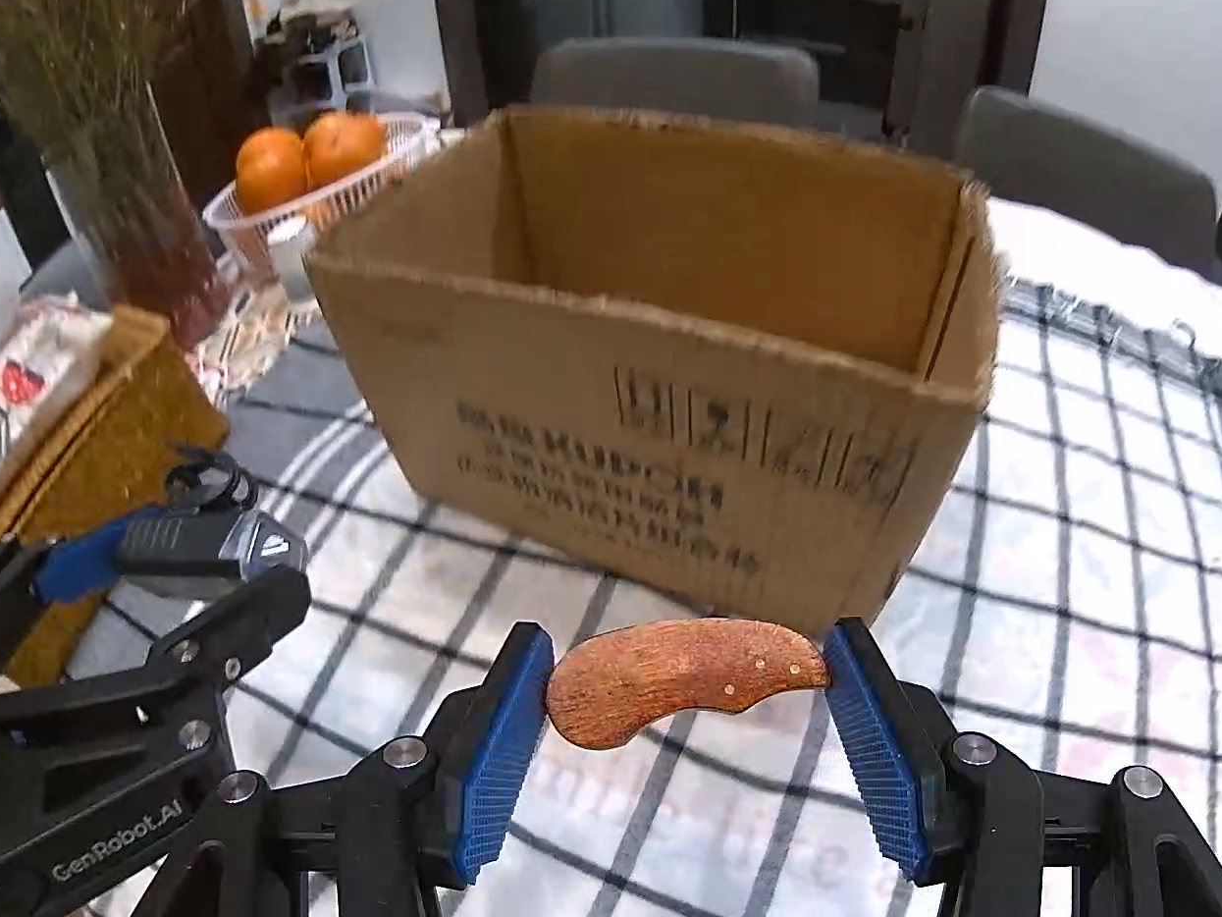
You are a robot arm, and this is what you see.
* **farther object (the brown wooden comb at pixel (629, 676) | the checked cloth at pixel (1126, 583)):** checked cloth
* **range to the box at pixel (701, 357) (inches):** 5.7
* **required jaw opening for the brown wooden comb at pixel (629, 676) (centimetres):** 1.8
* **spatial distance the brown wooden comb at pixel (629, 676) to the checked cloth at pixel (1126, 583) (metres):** 0.287
